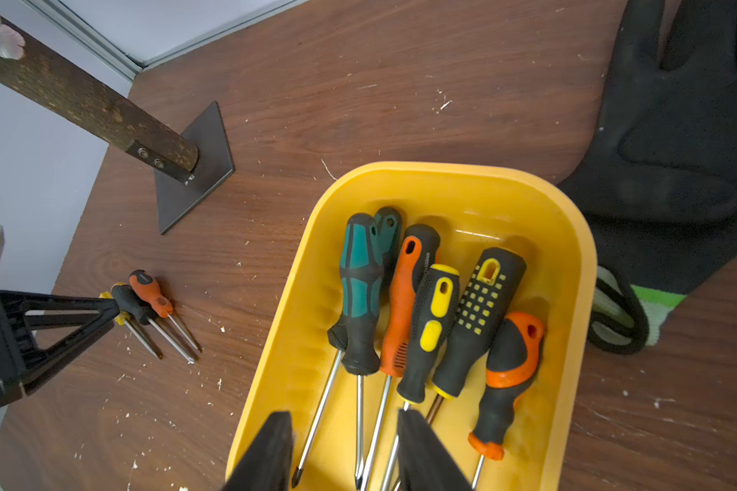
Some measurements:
**Question:** Would a sideways shift to the camera's right take the gripper away from or toward the black glove?
**Answer:** toward

**Question:** If someone wants the gripper to back off from the black glove, which way, right or left, should they move it in the camera's view?
**Answer:** left

